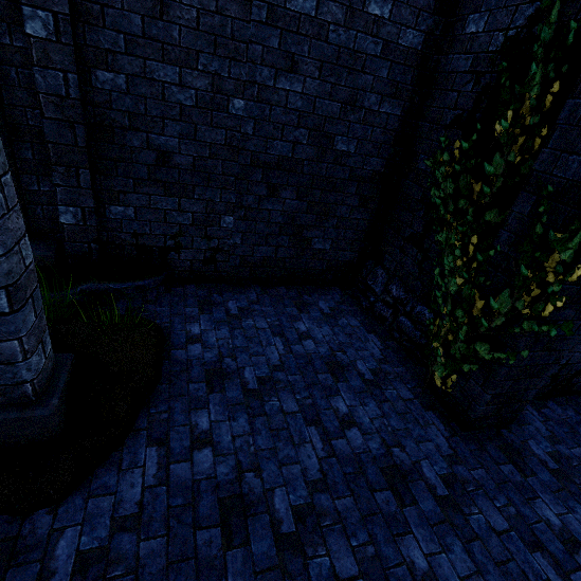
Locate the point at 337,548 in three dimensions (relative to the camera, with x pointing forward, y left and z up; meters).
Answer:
(2.45, -0.35, -1.96)

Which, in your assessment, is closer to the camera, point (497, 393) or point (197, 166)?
point (497, 393)

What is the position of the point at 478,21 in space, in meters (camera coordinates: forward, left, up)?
(4.07, -2.19, 3.11)

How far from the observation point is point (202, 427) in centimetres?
318

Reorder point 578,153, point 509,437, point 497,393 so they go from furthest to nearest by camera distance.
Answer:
point 509,437, point 497,393, point 578,153

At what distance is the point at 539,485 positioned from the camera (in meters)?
3.24

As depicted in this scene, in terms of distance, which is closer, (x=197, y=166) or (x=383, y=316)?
(x=197, y=166)

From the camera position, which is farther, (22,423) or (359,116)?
(359,116)

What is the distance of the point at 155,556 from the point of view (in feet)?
7.32

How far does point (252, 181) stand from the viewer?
495cm

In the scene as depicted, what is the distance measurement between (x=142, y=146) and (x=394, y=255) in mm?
3883

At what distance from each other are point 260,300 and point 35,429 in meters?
3.34

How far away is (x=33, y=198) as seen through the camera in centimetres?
434

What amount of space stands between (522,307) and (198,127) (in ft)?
13.7

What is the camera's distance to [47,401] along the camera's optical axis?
102 inches

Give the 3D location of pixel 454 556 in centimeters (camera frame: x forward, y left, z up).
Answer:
(253, -130, -210)

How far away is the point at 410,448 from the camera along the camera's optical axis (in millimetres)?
3370

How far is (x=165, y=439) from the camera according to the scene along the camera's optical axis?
300 centimetres

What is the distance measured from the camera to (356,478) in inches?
117

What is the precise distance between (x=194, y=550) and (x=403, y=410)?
2.55 meters

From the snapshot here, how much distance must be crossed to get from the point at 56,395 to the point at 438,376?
12.7 feet

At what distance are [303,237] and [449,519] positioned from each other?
417 centimetres

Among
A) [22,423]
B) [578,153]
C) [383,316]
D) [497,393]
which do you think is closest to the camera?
[22,423]
